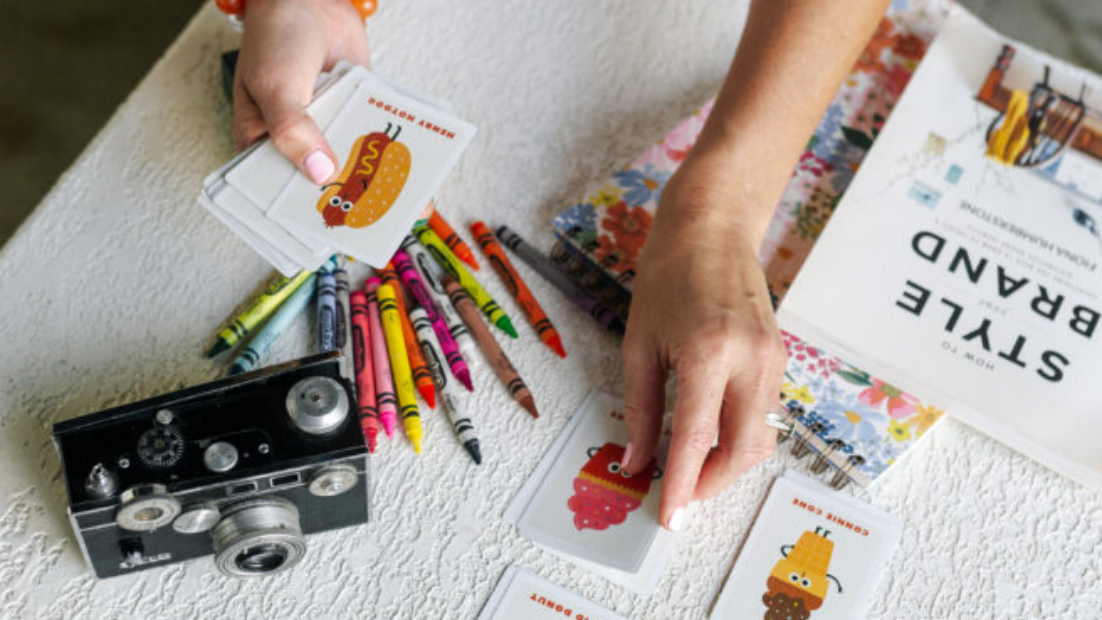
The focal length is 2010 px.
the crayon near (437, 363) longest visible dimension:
9cm
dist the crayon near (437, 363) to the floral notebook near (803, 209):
18cm
